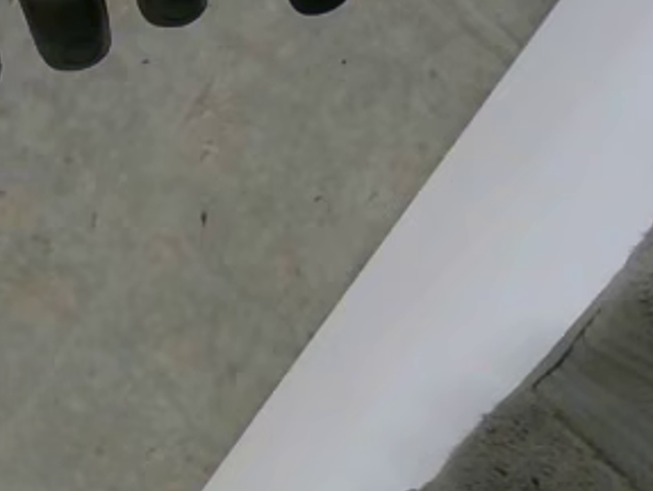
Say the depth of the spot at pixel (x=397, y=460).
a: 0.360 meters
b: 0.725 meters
a
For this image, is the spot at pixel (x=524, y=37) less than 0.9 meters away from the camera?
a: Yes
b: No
a
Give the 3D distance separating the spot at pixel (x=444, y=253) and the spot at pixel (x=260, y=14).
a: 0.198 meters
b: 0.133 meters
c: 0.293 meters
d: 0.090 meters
a
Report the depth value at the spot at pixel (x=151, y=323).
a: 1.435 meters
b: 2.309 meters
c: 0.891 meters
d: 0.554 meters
d
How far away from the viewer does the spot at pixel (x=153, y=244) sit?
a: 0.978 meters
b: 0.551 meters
b
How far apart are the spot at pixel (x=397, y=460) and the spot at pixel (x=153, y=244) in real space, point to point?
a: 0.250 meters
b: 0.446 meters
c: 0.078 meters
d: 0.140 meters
a
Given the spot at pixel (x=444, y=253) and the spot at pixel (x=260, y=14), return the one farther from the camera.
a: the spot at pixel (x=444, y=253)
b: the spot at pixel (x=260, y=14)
b
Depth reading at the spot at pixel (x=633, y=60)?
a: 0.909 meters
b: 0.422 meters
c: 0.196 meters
b
